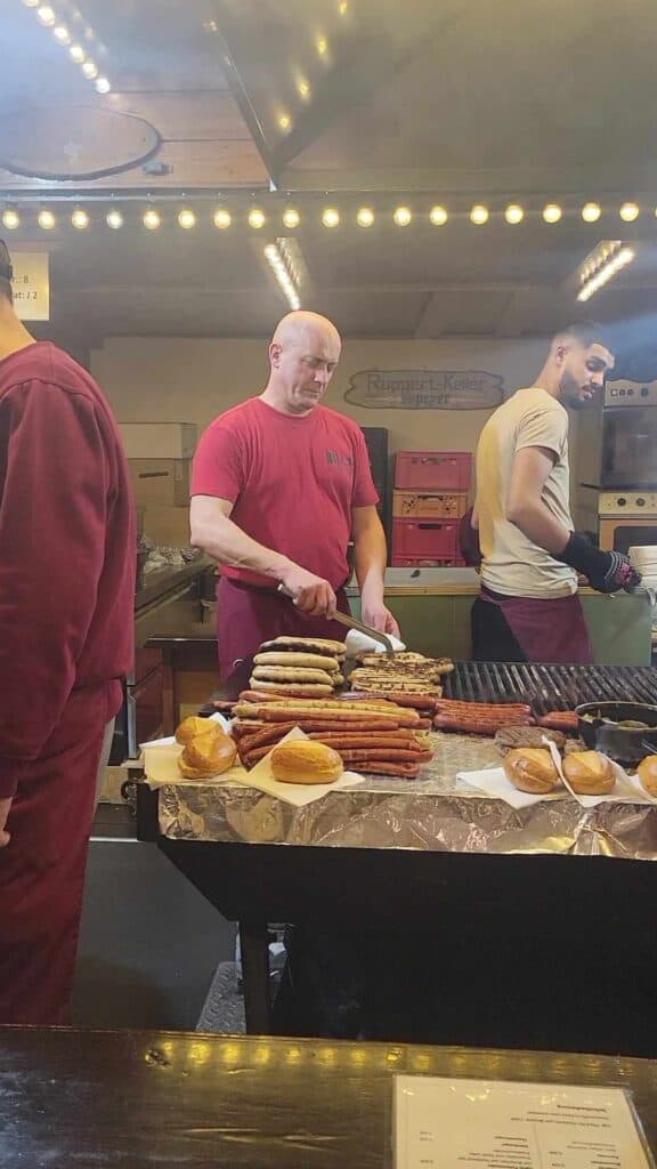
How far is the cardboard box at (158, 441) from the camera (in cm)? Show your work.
Edges: (122, 440), (197, 440)
Actual span ~ 26.8 cm
Span in pixels = 197 - 122 = 75 px
Focal length ~ 840 px
Depth = focal length * actual span / span in pixels = 840 * 26.8 / 75 = 300.2 cm
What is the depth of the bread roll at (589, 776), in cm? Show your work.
Edges: (562, 772), (616, 772)
Actual span ~ 7.8 cm
Span in pixels = 616 - 562 = 54 px
Depth = focal length * actual span / span in pixels = 840 * 7.8 / 54 = 121.3 cm
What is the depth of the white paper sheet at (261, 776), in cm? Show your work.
Edges: (141, 756), (358, 787)
Actual span ~ 33.1 cm
Span in pixels = sqrt((358 - 141)**2 + (787 - 756)**2) = 219 px
Depth = focal length * actual span / span in pixels = 840 * 33.1 / 219 = 127.0 cm
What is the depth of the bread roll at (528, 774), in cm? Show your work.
Edges: (504, 770), (558, 770)
Actual span ~ 7.9 cm
Span in pixels = 558 - 504 = 54 px
Depth = focal length * actual span / span in pixels = 840 * 7.9 / 54 = 122.9 cm
